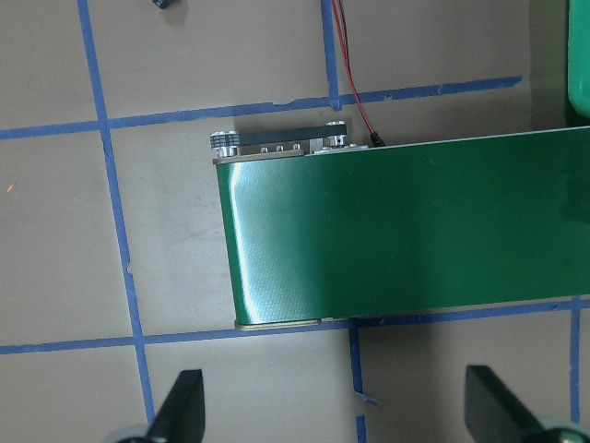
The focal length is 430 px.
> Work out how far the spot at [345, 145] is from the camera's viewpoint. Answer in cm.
43.7 cm
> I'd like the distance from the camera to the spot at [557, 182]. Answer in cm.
37.2 cm
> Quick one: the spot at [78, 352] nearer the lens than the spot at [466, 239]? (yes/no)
no
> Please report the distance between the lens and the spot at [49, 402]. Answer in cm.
50.0 cm
